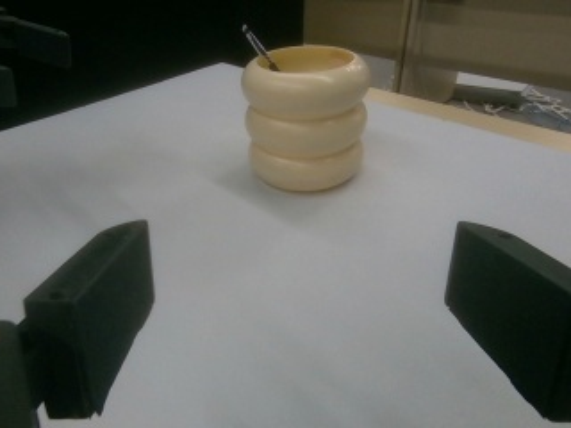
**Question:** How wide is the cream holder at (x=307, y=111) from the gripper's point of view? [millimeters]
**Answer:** 95

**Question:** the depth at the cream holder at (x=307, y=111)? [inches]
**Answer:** 11.1

